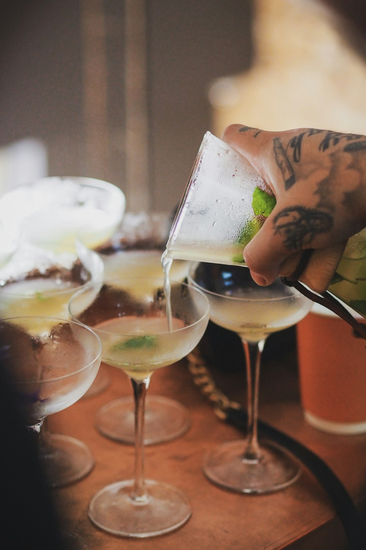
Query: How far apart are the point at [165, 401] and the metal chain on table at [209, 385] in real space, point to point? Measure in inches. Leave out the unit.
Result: 1.8
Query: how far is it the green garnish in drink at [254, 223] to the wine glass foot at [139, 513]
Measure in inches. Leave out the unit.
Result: 8.4
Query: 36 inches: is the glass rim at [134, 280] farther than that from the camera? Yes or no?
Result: no
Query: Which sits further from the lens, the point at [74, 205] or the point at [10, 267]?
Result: point at [74, 205]
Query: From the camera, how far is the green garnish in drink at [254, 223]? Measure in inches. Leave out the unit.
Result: 21.0
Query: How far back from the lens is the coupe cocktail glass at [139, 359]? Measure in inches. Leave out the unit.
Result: 22.7
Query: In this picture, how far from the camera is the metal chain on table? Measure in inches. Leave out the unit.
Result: 28.5
